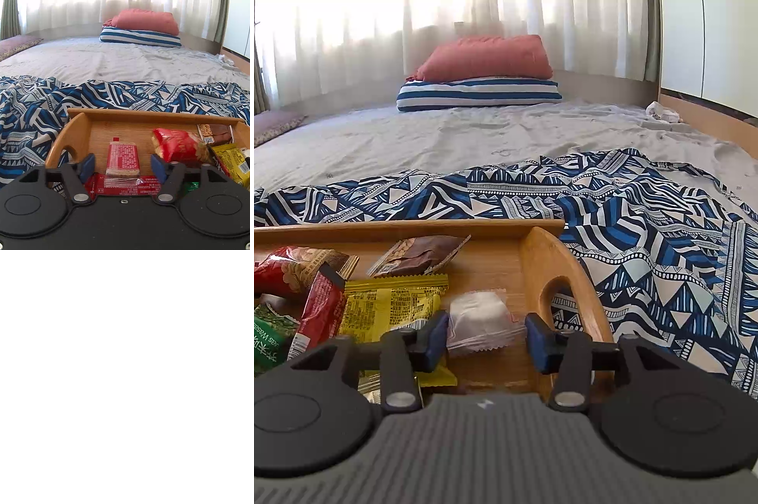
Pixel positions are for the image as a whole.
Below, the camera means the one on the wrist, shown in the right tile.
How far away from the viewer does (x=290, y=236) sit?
0.238 metres

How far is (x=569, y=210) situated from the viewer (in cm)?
31.0

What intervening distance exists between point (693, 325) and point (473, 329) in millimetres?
157

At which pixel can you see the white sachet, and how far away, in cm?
(480, 324), 13.6 cm

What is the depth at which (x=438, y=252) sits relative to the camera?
20.6cm

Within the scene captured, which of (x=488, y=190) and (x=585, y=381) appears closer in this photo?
(x=585, y=381)

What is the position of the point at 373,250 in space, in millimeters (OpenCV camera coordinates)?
(-116, -1, 235)

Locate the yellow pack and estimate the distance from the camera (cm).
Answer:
[391, 306], 16.5 cm

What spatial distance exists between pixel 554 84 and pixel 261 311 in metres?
1.190

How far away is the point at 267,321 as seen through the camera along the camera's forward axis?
13.4 cm

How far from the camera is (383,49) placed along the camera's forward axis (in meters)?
1.096

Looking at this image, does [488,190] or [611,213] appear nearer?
[611,213]

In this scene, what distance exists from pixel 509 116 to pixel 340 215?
619 millimetres

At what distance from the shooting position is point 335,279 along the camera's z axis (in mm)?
174

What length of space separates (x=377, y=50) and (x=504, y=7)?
2.201ft

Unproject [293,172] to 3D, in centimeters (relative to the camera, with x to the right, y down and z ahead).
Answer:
(-43.9, -16.6, 46.6)

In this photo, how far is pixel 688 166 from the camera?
44.8 cm

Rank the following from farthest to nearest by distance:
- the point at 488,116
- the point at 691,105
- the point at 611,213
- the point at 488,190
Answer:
the point at 691,105 > the point at 488,116 > the point at 488,190 > the point at 611,213

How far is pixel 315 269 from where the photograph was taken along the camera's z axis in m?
0.169
